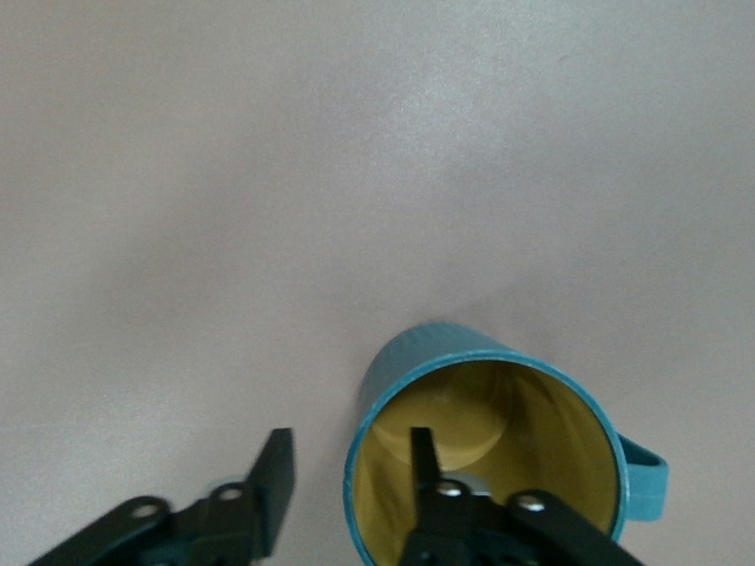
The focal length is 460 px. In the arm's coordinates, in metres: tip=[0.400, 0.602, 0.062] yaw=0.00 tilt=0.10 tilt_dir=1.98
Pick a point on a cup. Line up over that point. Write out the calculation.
Cup: pixel (514, 425)
Going straight down, the gripper lands at: (350, 450)
Error right in the picture ≈ 0.072 m
Error up in the picture ≈ -0.008 m, after correcting for the viewing angle (in raw pixels, the point is above the landing spot)
Picture right, in the arm's axes = (cos(yaw), sin(yaw)) = (cos(0.00), sin(0.00)) = (1.000, 0.000)
Picture up, in the arm's axes = (-sin(yaw), cos(yaw)) = (0.000, 1.000)
Move = error right × picture right + error up × picture up = 0.072 × (1.000, 0.000) + (-0.008) × (0.000, 1.000) = (0.072, -0.008) m
New position = tip + move = (0.400, 0.602) + (0.072, -0.008) = (0.472, 0.594) m
Distance to move = √(0.072² + (-0.008)²) = 0.072 m
Lined up before the move (within 0.02 m)? 0.072 ≥ 0.02, so no
